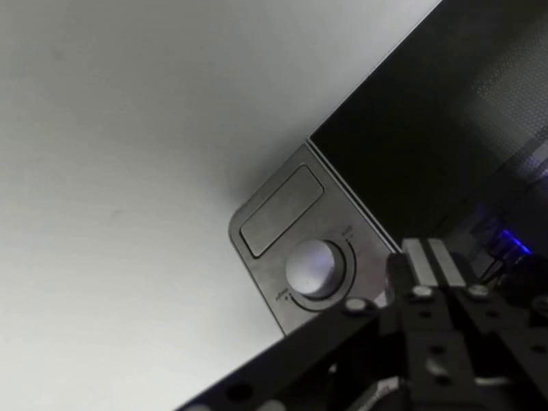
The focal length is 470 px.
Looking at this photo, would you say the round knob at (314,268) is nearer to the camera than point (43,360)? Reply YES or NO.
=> YES
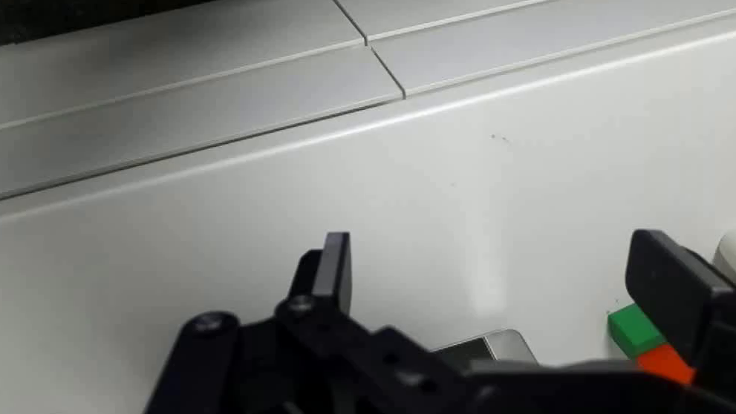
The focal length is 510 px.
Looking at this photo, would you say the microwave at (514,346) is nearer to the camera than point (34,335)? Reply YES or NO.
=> NO
